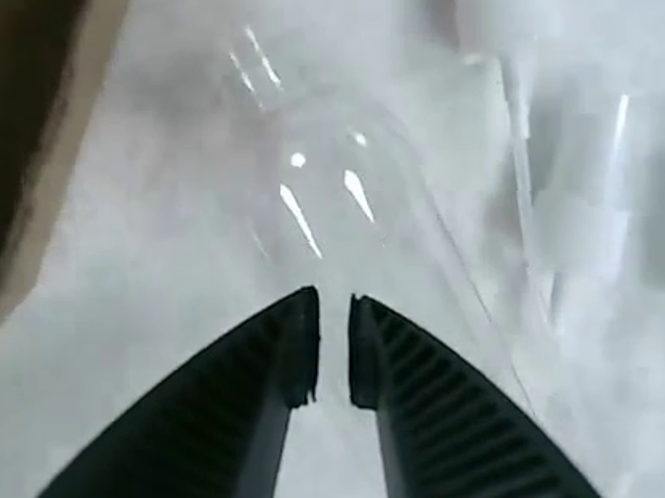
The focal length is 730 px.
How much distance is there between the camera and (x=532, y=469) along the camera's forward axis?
0.309 ft

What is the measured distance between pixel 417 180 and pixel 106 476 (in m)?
0.111

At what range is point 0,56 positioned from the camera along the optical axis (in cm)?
16.5

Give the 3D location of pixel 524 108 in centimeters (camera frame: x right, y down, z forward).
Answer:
(4.8, -3.6, 18.1)

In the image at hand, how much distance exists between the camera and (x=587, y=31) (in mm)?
181

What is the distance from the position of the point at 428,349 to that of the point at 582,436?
3.97 inches

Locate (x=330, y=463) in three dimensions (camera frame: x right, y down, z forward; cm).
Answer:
(0.0, 5.6, 19.2)

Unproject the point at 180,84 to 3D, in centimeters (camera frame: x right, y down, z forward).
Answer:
(-3.6, -3.9, 17.0)

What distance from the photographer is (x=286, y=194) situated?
7.00 inches

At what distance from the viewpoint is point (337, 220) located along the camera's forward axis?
7.10 inches

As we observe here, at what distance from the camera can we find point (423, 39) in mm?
176

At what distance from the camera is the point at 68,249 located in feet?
0.567

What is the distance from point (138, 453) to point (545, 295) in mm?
125

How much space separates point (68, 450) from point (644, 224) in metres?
0.158

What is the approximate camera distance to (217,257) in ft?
0.584

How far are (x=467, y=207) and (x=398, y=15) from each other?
0.166 ft

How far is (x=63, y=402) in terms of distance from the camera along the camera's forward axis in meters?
0.179

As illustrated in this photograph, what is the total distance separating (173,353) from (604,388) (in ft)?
0.377
